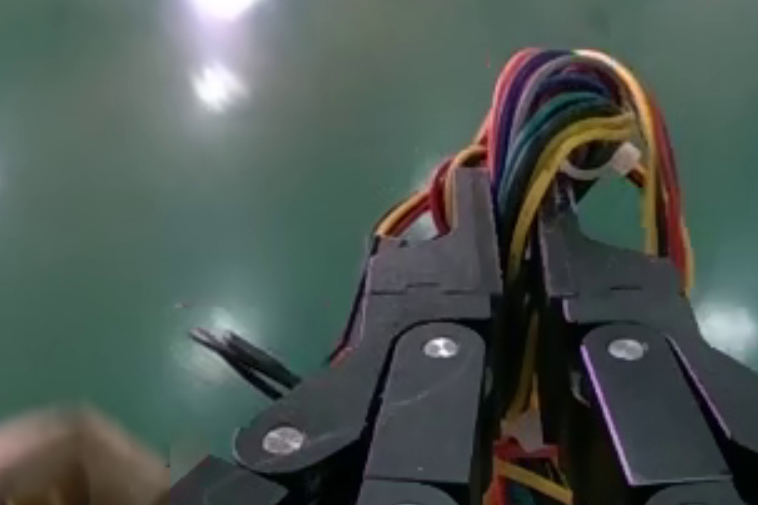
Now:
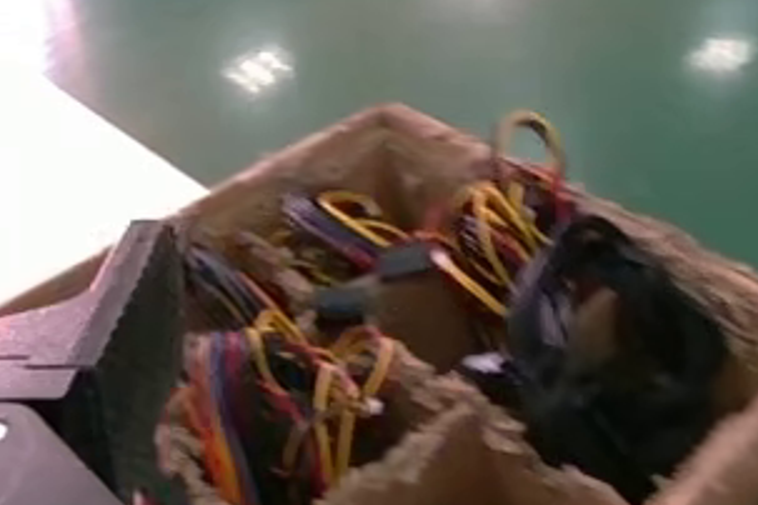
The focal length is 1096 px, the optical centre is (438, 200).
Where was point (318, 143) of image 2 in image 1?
[18, 433]
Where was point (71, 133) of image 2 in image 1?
out of view
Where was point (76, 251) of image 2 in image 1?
out of view
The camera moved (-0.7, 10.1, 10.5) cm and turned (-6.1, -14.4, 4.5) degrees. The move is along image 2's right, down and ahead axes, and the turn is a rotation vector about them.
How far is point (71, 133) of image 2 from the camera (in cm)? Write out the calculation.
Match in image 1: out of view, so can't triangulate
Depth ≈ 96.5 cm
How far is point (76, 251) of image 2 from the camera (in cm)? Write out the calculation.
Match in image 1: out of view, so can't triangulate
Depth ≈ 83.2 cm
